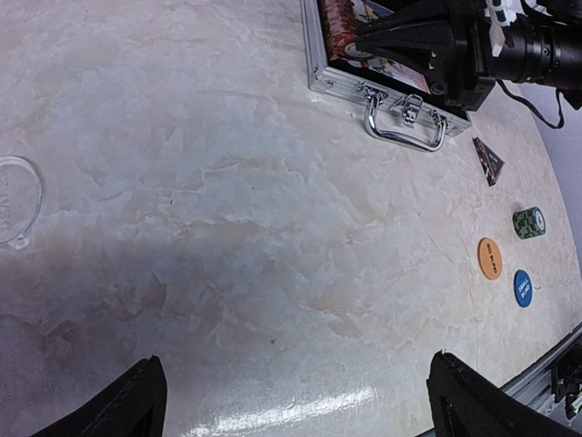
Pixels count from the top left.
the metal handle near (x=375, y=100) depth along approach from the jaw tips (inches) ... 9.3
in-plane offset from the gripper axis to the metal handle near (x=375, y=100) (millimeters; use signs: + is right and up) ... [78, 63]
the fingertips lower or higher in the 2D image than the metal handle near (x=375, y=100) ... lower
